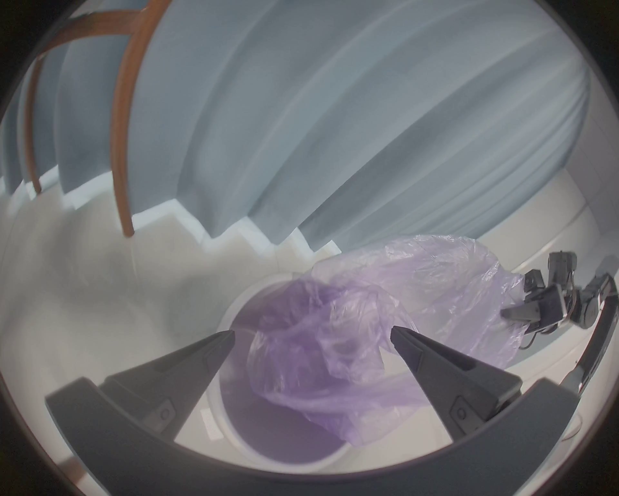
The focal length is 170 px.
Estimate the real-world distance between pixel (266, 159) and pixel (366, 114).
A: 20.2 cm B: 37.5 cm C: 10.9 cm
A

Estimate the real-world distance between pixel (253, 144) and pixel (204, 205).
A: 12.0 cm B: 18.7 cm
B

Estimate the real-world distance between pixel (431, 197) and pixel (409, 136).
A: 28.2 cm B: 14.6 cm C: 54.4 cm D: 7.5 cm
A

Find the depth of pixel (253, 144).
A: 49.0 cm B: 22.6 cm C: 106.6 cm D: 10.4 cm
B

How much distance separates the camera from pixel (266, 159)?
A: 40.1 cm B: 17.9 cm C: 60.0 cm D: 26.8 cm
D

Which one is closer to the lens, pixel (431, 197) or pixel (366, 114), in this image?
A: pixel (366, 114) B: pixel (431, 197)
A

Which has more distance from the camera: pixel (321, 218) or pixel (204, 205)?
A: pixel (321, 218) B: pixel (204, 205)
A

How far does the camera sit from pixel (409, 136)?
A: 56.4 cm B: 33.3 cm
B

